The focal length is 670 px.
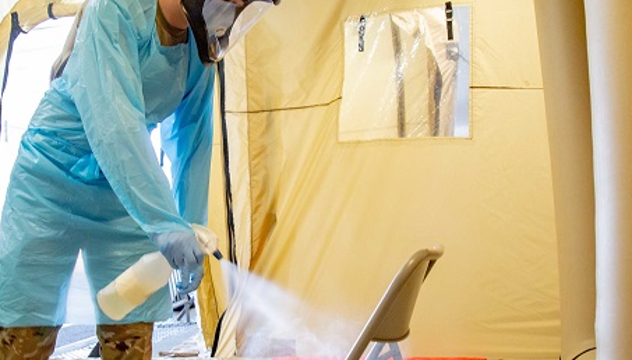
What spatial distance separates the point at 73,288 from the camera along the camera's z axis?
1764mm

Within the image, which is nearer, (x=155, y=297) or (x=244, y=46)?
(x=155, y=297)

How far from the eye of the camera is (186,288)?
59.5 inches

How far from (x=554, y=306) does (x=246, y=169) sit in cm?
159

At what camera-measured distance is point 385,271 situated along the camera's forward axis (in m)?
3.23

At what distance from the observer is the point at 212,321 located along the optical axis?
360cm

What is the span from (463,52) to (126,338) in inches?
87.7

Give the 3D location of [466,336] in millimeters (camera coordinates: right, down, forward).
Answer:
(685, 717, 3134)

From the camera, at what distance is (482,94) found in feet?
10.4

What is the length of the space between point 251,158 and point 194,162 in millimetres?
1661

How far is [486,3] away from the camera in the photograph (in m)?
3.21

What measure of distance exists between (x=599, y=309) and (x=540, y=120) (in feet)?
5.91

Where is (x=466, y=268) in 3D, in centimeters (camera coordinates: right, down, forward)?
(69, 41, 316)

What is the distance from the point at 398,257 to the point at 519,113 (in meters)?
0.87

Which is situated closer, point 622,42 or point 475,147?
point 622,42

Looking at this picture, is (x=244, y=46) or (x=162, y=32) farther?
(x=244, y=46)

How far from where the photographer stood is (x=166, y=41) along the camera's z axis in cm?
155

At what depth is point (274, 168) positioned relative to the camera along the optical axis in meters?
3.44

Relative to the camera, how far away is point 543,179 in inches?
122

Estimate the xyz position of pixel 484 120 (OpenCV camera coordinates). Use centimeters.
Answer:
(78, -28, 316)

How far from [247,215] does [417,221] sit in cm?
86
